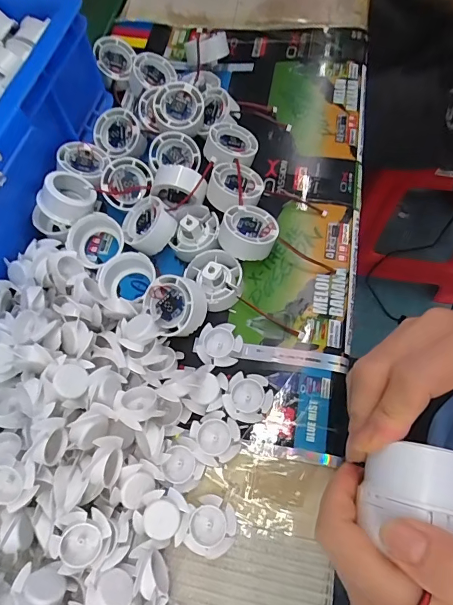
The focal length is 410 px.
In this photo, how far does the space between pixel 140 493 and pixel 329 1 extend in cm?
64.9

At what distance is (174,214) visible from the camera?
40.5cm

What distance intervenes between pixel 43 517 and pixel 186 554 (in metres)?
0.108

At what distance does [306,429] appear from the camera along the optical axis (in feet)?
1.083

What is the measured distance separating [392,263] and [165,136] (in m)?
0.767

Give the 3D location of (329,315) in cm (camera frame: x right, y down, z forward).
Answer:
(9.4, 1.2, 37.0)

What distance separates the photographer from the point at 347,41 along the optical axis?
513 millimetres

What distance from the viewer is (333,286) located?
381 millimetres

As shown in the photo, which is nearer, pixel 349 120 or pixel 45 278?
pixel 45 278

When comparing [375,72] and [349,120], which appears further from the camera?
[375,72]

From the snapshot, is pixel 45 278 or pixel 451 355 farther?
pixel 45 278

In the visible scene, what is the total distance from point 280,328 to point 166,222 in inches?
5.84

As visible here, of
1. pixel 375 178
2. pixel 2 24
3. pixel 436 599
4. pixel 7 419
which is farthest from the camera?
pixel 375 178

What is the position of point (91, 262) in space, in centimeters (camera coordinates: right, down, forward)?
(-13.9, -4.2, 41.9)

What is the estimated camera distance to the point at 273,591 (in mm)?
291

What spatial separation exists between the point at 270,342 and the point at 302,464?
104 mm

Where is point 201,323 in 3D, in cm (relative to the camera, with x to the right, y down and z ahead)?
(-2.2, 1.9, 36.4)

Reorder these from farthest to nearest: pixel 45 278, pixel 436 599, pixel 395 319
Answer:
pixel 395 319 → pixel 45 278 → pixel 436 599

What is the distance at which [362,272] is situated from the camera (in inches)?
42.06

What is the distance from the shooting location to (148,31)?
567 millimetres

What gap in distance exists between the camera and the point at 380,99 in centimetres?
68.4

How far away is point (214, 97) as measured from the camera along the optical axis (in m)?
0.452

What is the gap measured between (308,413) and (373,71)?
600mm
